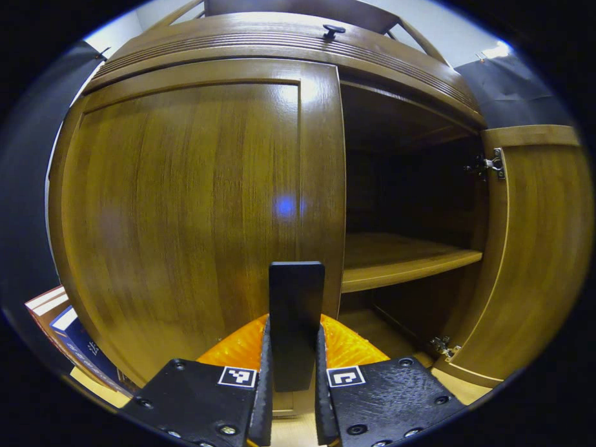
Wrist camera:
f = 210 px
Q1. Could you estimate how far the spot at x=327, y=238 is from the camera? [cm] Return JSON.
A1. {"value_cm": 13.7}

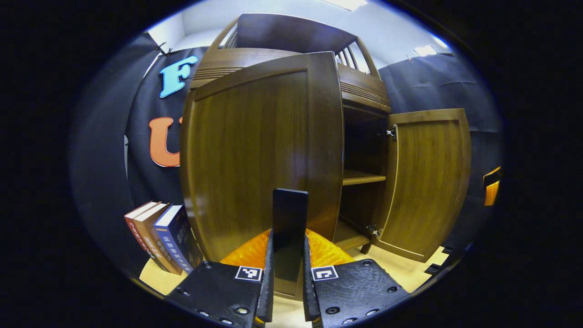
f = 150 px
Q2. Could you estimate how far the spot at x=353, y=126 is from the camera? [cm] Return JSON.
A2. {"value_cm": 54.3}

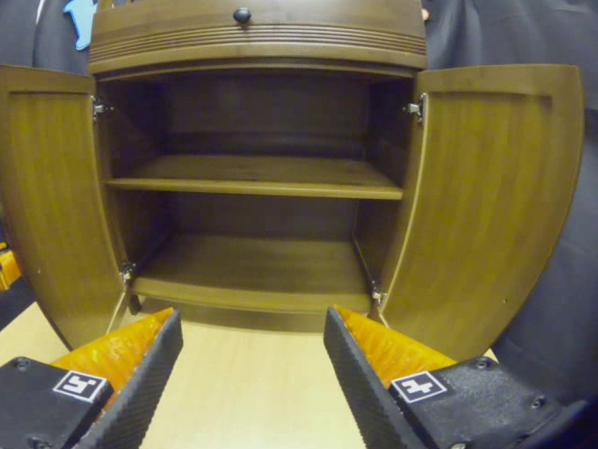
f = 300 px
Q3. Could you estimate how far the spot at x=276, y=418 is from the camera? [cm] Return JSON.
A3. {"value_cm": 40.9}

